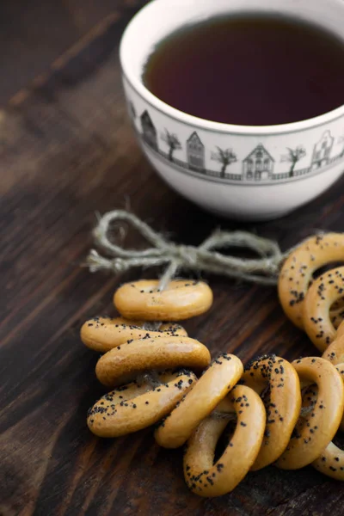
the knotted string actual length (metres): 0.088
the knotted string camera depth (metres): 0.460
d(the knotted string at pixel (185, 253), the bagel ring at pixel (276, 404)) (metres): 0.106
